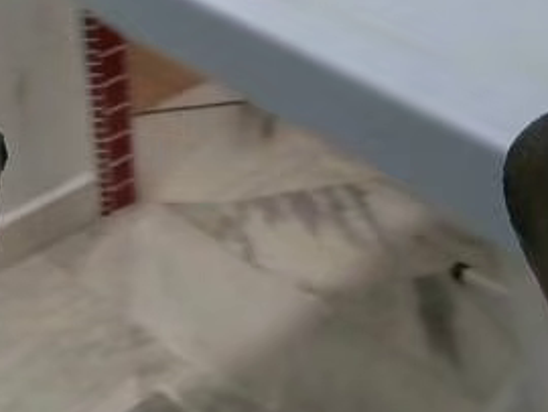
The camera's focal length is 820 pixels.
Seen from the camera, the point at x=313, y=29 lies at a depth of 33.3 cm.
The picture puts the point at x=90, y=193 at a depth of 124.4 cm.
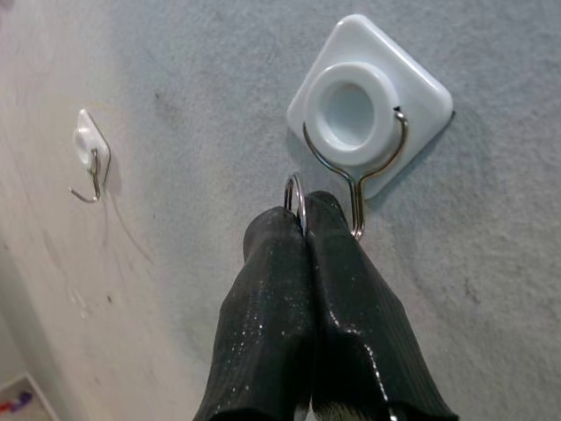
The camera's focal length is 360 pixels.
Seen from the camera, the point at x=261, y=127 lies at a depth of 14.5 cm.
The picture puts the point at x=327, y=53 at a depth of 11.0 cm.
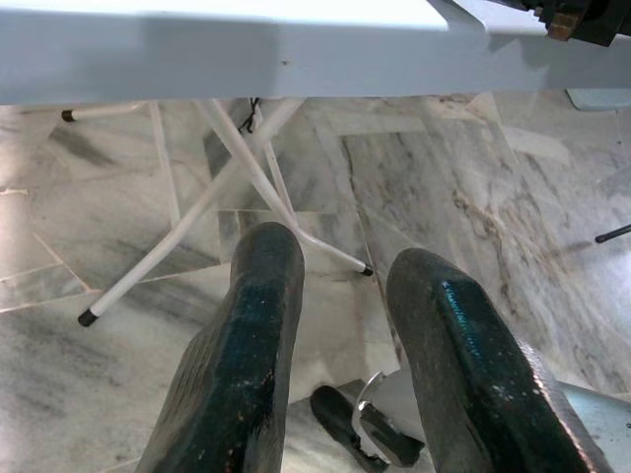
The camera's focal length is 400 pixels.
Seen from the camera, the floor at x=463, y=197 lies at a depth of 115.0 cm.
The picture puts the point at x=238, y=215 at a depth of 88.6 cm.
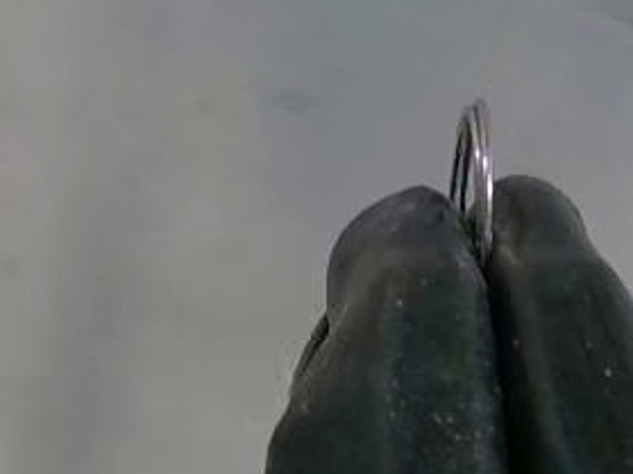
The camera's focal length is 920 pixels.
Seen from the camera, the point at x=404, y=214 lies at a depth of 8.6 cm.
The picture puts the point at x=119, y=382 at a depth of 83.6 cm.
